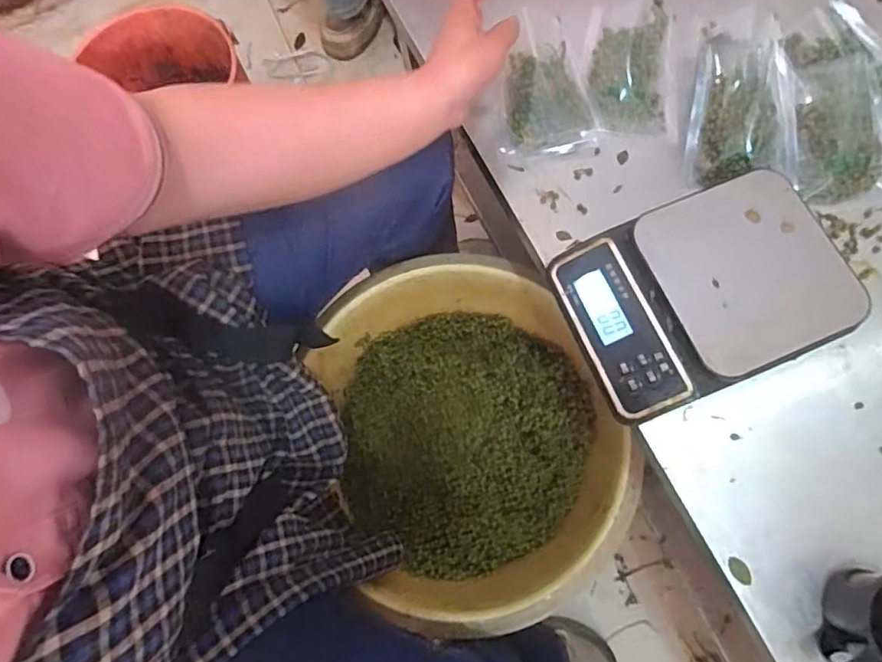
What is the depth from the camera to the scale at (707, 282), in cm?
45.8
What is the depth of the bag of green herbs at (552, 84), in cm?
53.8
